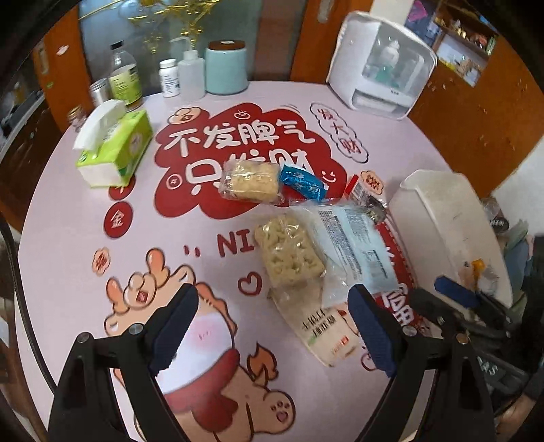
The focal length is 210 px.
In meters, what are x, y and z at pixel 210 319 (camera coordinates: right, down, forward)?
(-0.068, 0.101, 0.216)

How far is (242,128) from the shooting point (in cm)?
36.9

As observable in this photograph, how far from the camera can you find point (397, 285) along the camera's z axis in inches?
9.77

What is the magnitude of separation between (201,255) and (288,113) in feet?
1.18

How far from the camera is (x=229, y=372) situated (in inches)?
7.51

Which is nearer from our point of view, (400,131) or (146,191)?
(146,191)

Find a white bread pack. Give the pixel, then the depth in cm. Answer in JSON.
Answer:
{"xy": [320, 326], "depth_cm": 21.5}

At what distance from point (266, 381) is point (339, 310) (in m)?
0.12

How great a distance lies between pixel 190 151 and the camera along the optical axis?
0.33 meters

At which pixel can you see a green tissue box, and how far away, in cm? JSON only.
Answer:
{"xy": [116, 150], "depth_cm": 22.9}

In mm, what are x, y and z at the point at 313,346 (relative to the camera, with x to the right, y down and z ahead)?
(48, 129, 203)

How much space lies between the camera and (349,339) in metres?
0.21

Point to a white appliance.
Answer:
(381, 65)

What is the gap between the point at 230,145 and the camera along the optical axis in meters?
0.34

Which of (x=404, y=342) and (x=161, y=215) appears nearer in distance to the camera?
(x=404, y=342)

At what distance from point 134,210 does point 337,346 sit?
1.074 ft

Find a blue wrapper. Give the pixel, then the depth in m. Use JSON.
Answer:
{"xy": [301, 182], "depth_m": 0.294}

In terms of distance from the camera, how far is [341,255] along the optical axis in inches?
9.11

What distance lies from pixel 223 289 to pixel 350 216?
0.631ft

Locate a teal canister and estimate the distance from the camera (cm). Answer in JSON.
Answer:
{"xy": [226, 68], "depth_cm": 36.0}

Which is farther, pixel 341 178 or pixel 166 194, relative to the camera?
pixel 341 178

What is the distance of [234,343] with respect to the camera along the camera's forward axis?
208 millimetres
